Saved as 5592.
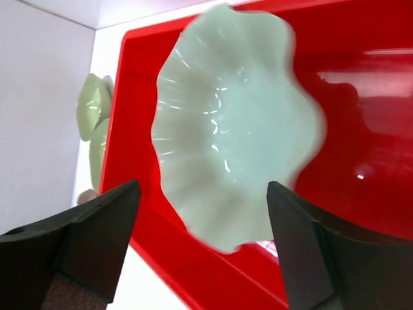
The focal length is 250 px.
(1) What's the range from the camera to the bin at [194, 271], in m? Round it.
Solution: 0.29 m
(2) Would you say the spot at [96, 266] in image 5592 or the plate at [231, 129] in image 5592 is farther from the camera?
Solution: The plate at [231, 129] in image 5592
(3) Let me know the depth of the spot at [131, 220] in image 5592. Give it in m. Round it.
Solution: 0.15 m
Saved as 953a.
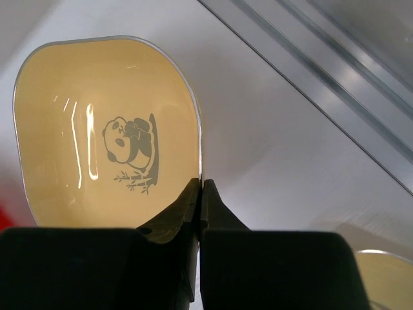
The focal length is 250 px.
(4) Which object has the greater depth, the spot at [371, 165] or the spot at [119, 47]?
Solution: The spot at [371, 165]
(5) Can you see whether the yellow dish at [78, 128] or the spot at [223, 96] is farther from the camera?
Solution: The spot at [223, 96]
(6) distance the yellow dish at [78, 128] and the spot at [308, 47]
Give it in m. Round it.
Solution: 0.22 m
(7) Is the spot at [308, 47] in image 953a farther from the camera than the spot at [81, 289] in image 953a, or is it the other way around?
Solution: The spot at [308, 47] in image 953a
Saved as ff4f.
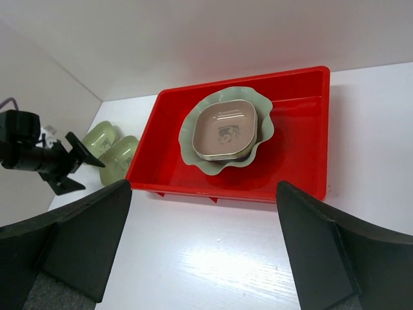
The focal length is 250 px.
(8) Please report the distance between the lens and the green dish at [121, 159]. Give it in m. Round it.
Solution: 0.75 m
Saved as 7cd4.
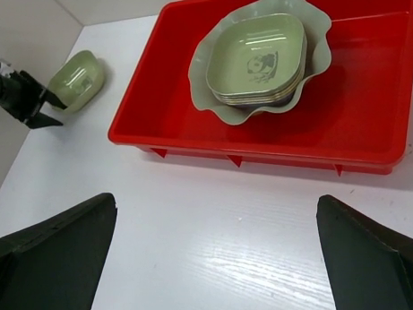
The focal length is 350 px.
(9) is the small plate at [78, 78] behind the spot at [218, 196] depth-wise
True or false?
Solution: True
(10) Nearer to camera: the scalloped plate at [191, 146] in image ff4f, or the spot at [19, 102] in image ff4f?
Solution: The scalloped plate at [191, 146] in image ff4f
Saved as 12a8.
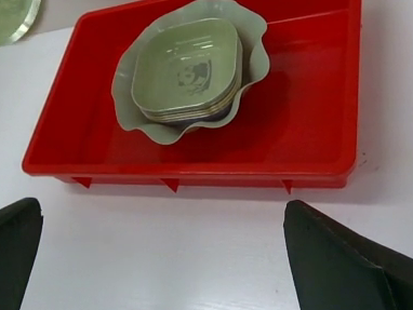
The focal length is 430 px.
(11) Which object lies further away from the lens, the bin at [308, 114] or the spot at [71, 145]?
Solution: The spot at [71, 145]
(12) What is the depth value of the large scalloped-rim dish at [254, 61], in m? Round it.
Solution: 0.52 m
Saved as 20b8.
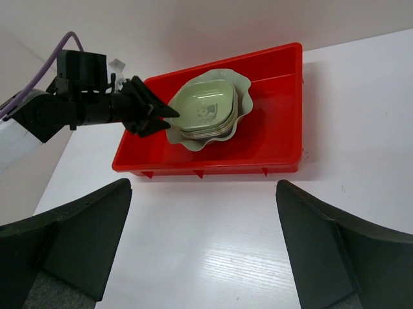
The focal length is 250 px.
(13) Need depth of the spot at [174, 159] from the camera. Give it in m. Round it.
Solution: 0.63 m
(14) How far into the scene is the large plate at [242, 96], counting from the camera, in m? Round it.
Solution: 0.56 m
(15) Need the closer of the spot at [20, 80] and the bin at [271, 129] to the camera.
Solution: The bin at [271, 129]
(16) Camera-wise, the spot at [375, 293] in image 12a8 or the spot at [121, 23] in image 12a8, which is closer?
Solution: The spot at [375, 293] in image 12a8
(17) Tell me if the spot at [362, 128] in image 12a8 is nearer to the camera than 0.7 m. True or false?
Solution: True
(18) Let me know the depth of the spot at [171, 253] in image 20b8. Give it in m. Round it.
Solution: 0.51 m
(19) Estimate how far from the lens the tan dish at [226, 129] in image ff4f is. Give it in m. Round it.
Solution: 0.59 m
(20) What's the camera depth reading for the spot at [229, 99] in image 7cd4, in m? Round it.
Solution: 0.51 m
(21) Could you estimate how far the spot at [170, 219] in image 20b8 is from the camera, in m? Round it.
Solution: 0.55 m
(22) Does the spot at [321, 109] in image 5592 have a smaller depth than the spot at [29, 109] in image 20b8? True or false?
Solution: True
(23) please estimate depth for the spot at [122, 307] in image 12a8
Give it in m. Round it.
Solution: 0.50 m
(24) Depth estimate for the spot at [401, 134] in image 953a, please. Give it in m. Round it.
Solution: 0.23 m
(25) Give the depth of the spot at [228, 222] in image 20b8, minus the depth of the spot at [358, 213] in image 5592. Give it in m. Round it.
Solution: 0.28 m
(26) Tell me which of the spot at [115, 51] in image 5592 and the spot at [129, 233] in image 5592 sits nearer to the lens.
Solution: The spot at [129, 233] in image 5592
